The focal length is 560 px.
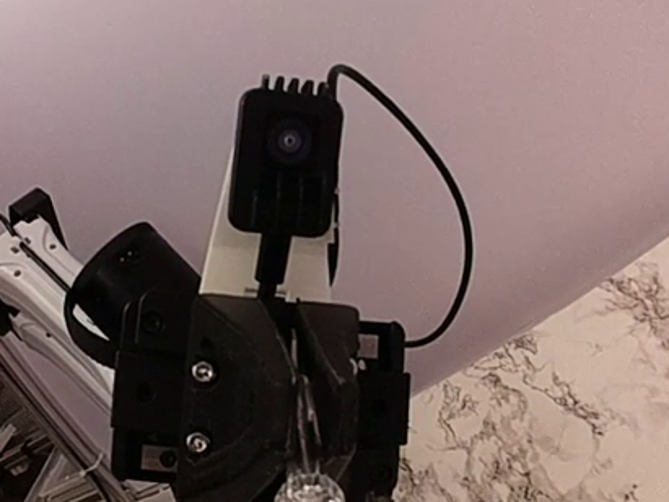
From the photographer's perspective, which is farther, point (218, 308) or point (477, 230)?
point (477, 230)

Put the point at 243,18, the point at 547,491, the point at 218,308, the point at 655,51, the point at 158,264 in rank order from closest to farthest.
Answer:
1. the point at 218,308
2. the point at 158,264
3. the point at 547,491
4. the point at 243,18
5. the point at 655,51

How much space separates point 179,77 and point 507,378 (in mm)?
441

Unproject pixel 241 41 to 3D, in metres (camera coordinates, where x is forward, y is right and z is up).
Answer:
(0.530, -0.091, 0.209)

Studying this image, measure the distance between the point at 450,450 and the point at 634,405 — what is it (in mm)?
168

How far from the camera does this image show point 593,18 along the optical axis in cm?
55.8

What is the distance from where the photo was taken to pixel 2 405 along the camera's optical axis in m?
1.172

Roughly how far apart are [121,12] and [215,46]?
4.18 inches

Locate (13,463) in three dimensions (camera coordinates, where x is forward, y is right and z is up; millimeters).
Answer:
(1008, -679, -462)

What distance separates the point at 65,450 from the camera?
0.619 metres

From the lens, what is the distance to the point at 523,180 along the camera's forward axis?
1.975ft

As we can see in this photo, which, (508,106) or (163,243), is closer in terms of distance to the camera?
(163,243)

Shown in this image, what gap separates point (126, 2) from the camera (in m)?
0.504

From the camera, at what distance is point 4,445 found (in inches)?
41.57

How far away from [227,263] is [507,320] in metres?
0.516

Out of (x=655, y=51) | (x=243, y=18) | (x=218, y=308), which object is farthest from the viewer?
(x=655, y=51)

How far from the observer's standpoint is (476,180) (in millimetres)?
596

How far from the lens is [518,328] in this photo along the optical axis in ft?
2.142

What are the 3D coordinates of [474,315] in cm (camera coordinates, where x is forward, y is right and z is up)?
(64.0, 16.4, -7.5)

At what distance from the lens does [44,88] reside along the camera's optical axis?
1.699 ft

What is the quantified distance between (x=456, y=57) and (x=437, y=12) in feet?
0.170

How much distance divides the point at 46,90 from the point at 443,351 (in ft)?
1.749
